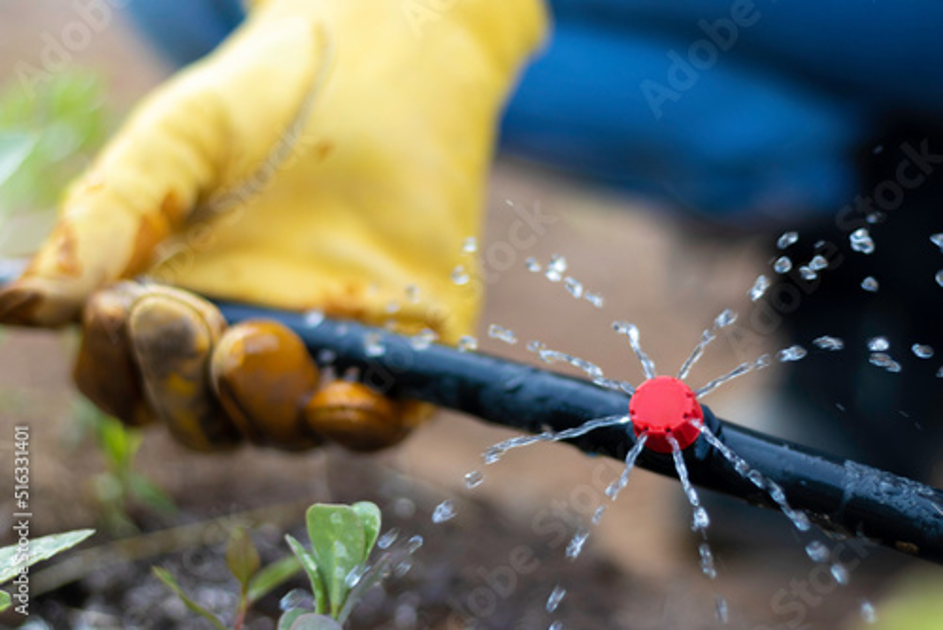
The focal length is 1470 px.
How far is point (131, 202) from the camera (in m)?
0.50
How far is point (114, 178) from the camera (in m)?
0.50
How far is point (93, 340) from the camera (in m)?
0.48
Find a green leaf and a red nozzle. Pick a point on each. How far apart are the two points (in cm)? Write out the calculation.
Green leaf: pixel (336, 547), depth ~ 34.8 cm
Red nozzle: pixel (666, 414), depth ~ 35.8 cm
Difference across the image ~ 8.5 cm
Depth difference = 35.8 - 34.8 = 1.0 cm
Total distance = sqrt(difference across the image**2 + depth difference**2) = sqrt(8.5**2 + 1.0**2) = 8.6 cm
